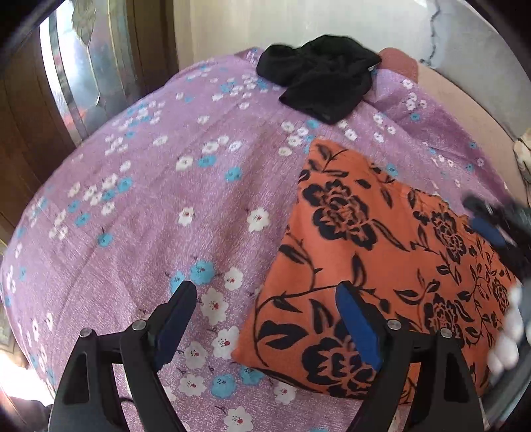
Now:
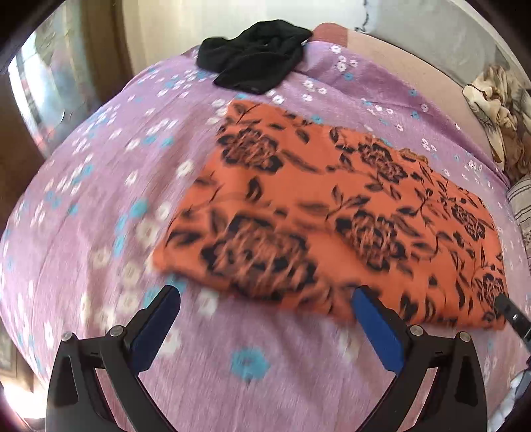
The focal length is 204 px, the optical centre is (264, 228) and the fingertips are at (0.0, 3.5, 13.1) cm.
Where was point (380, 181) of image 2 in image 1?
[448, 259]
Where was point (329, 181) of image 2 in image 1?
[413, 261]
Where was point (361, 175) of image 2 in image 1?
[434, 253]
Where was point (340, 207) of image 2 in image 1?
[421, 294]
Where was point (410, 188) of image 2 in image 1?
[467, 266]
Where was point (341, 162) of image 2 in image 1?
[419, 236]
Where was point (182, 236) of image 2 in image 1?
[280, 332]
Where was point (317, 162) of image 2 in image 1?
[402, 235]
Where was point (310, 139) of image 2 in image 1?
[393, 203]
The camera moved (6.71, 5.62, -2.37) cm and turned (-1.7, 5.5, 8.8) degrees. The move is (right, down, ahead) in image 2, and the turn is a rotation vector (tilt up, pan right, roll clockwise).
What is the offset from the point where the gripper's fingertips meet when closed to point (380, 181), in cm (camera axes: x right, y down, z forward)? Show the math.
Same point in image 1: (448, 259)
Lens distortion: too large to triangulate
Depth by eye ≈ 20.7 cm
Right of the camera ≈ 13.6 cm
Down from the camera ≈ -5.5 cm
From the fingertips = (right, down, depth) − fingertips = (13.6, -5.5, 20.7) − (0.0, 3.5, 13.1) = (13.6, -9.0, 7.6) cm
If I closed now, would that point be between the fingertips? no
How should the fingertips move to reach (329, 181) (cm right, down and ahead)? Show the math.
Same point in image 1: (413, 261)
Lens distortion: too large to triangulate
Depth by eye ≈ 19.5 cm
Right of the camera ≈ 6.5 cm
Down from the camera ≈ -4.7 cm
From the fingertips = (right, down, depth) − fingertips = (6.5, -4.7, 19.5) − (0.0, 3.5, 13.1) = (6.5, -8.2, 6.4) cm
If I closed now, would that point be between the fingertips? no
